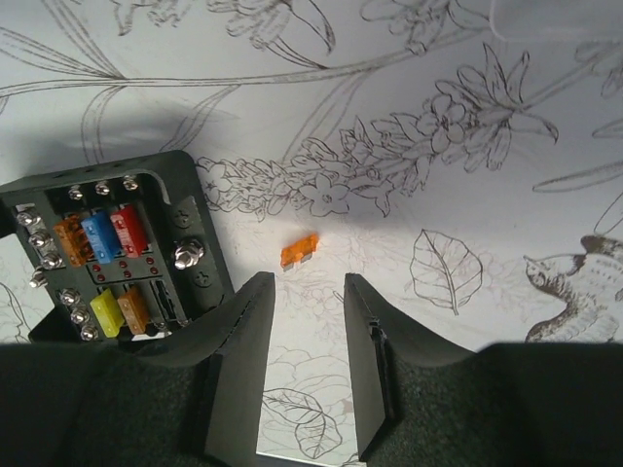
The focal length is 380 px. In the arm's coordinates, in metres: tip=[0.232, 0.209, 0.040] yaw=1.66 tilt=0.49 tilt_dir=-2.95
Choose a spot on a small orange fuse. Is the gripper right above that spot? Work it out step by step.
Small orange fuse: at (299, 252)
Where the gripper would land: (306, 249)
Offset right in the image ≈ -0.003 m
Offset up in the image ≈ -0.001 m
Image right, in the arm's axes = (cos(yaw), sin(yaw)) = (cos(1.66), sin(1.66)) = (-0.089, 0.996)
Image up, in the arm's axes = (-sin(yaw), cos(yaw)) = (-0.996, -0.089)
Move = offset right × image right + offset up × image up = -0.003 × (-0.089, 0.996) + (-0.001) × (-0.996, -0.089) = (0.001, -0.003) m
Target = tip + move = (0.232, 0.209) + (0.001, -0.003) = (0.233, 0.206) m
Distance to move = √(0.001² + (-0.003)²) = 0.003 m
Lined up (within 0.02 m)? 0.003 < 0.02, so yes
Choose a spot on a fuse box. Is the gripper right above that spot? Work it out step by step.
Fuse box: at (118, 235)
Where the gripper would land: (306, 249)
Offset right in the image ≈ -0.073 m
Offset up in the image ≈ 0.017 m
Image right, in the arm's axes = (cos(yaw), sin(yaw)) = (cos(1.66), sin(1.66)) = (-0.089, 0.996)
Image up, in the arm's axes = (-sin(yaw), cos(yaw)) = (-0.996, -0.089)
Move = offset right × image right + offset up × image up = -0.073 × (-0.089, 0.996) + 0.017 × (-0.996, -0.089) = (-0.010, -0.074) m
Target = tip + move = (0.232, 0.209) + (-0.010, -0.074) = (0.222, 0.135) m
Distance to move = √((-0.010)² + (-0.074)²) = 0.075 m
Lined up (within 0.02 m)? 0.075 ≥ 0.02, so no
